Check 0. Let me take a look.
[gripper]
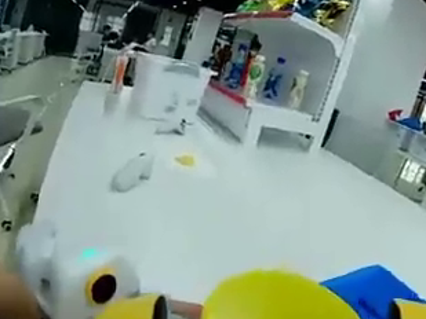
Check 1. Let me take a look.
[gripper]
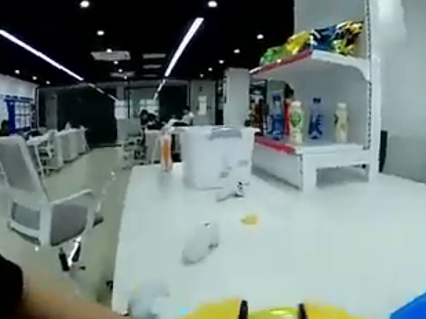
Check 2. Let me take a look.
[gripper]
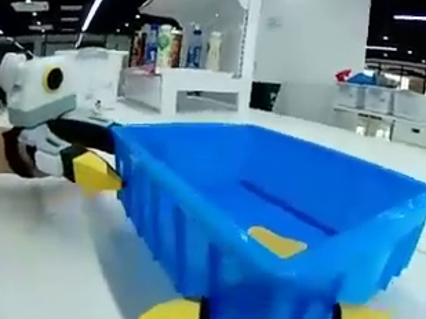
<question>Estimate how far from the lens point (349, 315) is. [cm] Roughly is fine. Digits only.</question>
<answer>8</answer>
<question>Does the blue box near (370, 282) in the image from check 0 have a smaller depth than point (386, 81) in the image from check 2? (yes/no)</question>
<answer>yes</answer>
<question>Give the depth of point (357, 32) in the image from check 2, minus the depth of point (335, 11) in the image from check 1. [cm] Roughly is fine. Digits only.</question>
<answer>171</answer>
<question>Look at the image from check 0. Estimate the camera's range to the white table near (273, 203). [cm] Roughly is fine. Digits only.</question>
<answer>69</answer>
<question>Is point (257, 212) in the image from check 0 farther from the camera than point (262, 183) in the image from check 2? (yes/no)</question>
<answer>yes</answer>
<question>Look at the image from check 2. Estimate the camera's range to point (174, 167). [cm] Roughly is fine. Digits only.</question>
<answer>28</answer>
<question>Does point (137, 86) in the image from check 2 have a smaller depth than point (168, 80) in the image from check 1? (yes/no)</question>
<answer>yes</answer>
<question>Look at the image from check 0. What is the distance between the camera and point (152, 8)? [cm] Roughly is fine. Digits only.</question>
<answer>639</answer>
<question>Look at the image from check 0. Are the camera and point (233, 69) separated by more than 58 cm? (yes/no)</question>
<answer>yes</answer>
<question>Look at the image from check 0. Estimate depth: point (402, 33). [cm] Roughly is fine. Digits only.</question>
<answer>247</answer>
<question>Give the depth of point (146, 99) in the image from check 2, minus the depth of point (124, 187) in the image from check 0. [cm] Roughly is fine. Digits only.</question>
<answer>62</answer>
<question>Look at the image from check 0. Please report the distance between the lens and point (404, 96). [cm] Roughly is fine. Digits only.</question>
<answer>284</answer>
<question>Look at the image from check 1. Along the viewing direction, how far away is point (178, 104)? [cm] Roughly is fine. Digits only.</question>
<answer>670</answer>
